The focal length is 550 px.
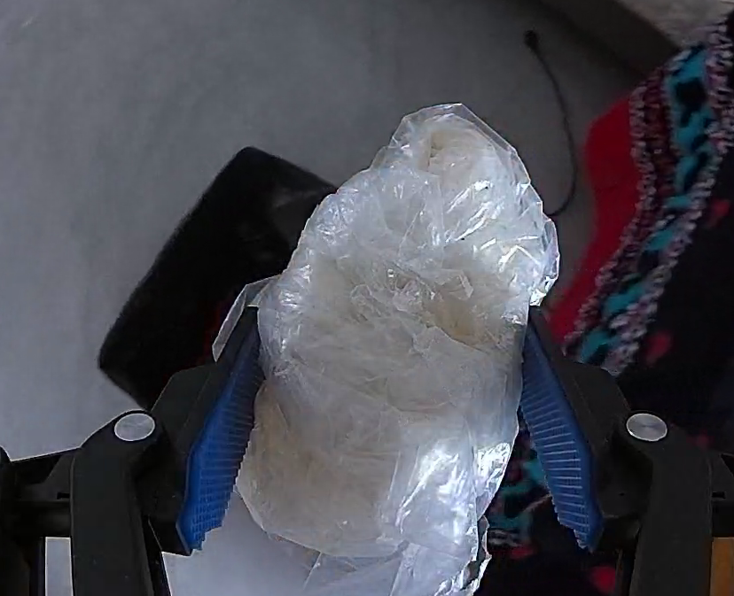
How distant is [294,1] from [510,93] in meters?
0.472

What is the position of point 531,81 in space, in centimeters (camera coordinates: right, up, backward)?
(32.0, 41.5, -96.9)

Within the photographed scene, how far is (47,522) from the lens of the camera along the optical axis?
63 millimetres

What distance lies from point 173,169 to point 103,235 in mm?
166

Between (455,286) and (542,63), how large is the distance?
105.2cm

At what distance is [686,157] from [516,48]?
54.5 centimetres

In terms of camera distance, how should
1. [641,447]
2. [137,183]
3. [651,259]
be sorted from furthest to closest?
[137,183]
[651,259]
[641,447]

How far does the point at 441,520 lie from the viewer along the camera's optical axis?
0.291 feet

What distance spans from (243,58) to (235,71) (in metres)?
0.032

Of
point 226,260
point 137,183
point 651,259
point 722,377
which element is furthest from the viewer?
point 137,183

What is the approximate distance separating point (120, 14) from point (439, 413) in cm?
116.9

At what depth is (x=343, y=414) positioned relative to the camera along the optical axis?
88 mm

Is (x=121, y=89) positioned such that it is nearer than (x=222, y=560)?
No

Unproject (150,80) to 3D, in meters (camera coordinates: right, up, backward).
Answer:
(-0.415, 0.394, -0.915)

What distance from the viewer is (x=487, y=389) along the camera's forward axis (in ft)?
0.303

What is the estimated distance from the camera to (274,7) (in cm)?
97.1

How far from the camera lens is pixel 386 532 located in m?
0.087

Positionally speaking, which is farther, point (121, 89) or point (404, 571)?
point (121, 89)

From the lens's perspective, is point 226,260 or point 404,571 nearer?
point 404,571

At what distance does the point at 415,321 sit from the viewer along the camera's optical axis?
0.301ft

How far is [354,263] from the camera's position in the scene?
0.094 metres

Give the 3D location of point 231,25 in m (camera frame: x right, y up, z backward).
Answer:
(-0.273, 0.525, -0.956)

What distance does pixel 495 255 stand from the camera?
0.097 m
